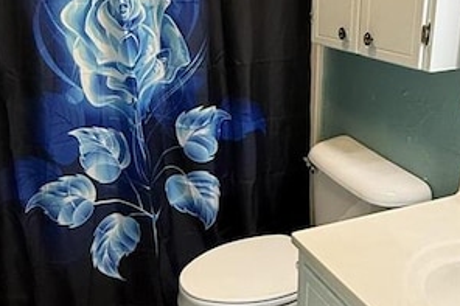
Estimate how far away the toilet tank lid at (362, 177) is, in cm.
167.4
